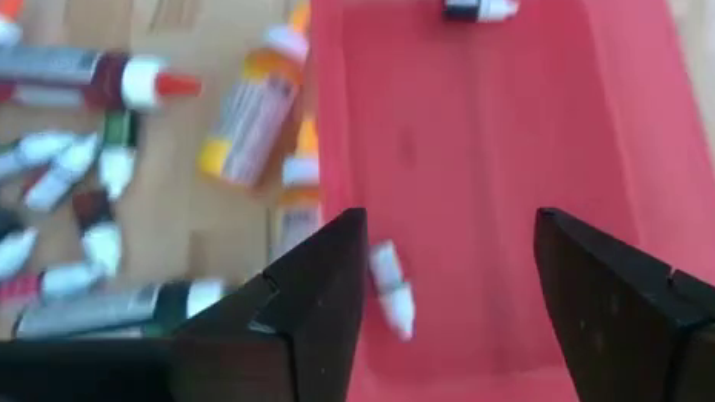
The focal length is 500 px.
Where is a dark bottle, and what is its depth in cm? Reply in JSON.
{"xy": [477, 2], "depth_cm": 31.0}
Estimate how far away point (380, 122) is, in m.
0.305
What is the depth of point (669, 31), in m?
0.325
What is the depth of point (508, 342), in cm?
27.3
